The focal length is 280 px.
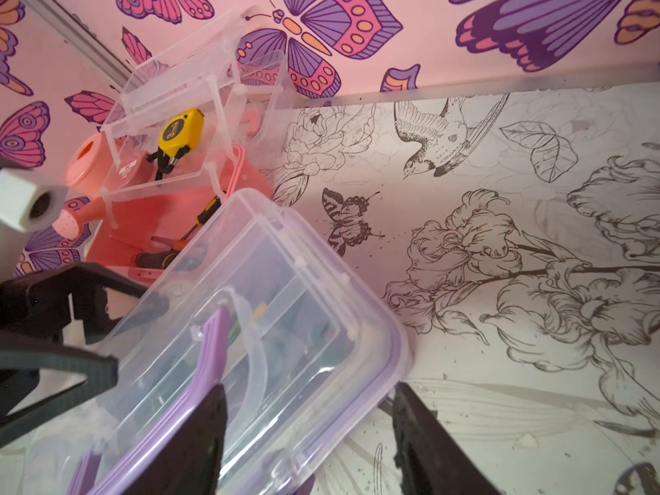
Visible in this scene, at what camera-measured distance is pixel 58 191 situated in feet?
0.574

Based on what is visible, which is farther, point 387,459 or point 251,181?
point 251,181

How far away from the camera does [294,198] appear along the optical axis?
1.140 ft

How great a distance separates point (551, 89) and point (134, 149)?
1.639 ft

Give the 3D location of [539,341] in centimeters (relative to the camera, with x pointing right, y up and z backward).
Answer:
(14.0, -5.9, -19.9)

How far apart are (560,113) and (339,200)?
20.4cm

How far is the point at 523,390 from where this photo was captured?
0.193 m

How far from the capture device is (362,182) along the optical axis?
0.311m

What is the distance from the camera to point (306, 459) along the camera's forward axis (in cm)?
16.6

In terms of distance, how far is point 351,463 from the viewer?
0.706 feet

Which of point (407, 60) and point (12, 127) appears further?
point (12, 127)

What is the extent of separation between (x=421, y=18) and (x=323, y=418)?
34.5 centimetres

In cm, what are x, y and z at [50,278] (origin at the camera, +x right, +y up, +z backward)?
(-21.1, -2.2, -19.3)

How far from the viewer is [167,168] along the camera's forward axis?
34.9cm

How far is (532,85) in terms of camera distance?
27.5cm

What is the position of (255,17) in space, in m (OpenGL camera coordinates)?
(-0.098, 0.282, -0.354)

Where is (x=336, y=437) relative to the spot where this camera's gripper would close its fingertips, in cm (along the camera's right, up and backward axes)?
(1.0, -5.6, -7.2)

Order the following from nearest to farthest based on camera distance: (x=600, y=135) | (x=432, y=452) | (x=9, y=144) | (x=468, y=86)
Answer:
(x=432, y=452), (x=600, y=135), (x=468, y=86), (x=9, y=144)

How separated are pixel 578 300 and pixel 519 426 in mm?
87

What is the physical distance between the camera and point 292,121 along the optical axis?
408 mm

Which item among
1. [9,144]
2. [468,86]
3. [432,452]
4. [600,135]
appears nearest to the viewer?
[432,452]

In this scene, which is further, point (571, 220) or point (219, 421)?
point (571, 220)

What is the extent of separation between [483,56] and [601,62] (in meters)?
0.093

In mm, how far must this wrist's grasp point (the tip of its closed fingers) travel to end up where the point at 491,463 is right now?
161

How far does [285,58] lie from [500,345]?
405 millimetres

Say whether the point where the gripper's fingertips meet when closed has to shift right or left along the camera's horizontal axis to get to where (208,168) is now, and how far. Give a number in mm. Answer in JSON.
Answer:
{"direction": "left", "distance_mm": 123}

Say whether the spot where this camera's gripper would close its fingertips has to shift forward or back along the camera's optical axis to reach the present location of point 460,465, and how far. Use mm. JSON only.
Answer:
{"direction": "back", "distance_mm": 30}
